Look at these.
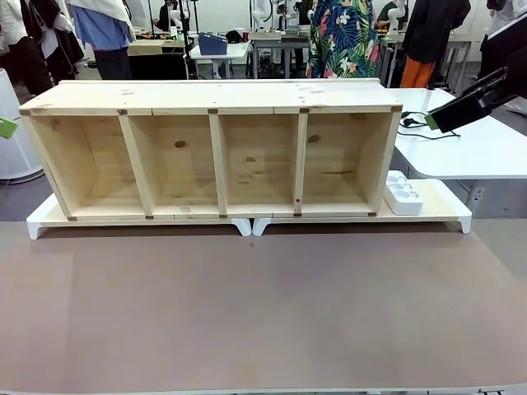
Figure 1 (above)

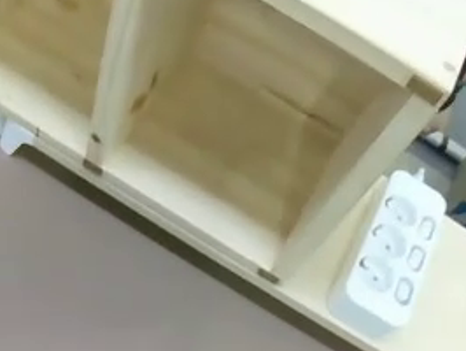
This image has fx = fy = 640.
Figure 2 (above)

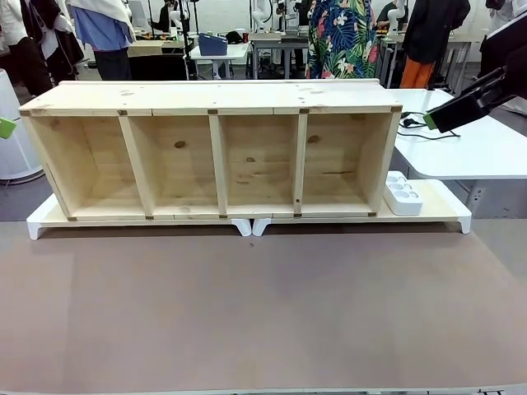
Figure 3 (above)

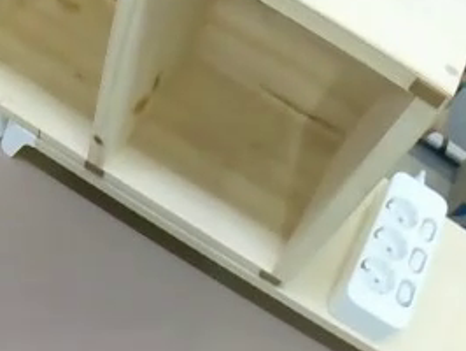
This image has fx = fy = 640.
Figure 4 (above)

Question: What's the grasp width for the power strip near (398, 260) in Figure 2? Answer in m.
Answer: 0.072 m

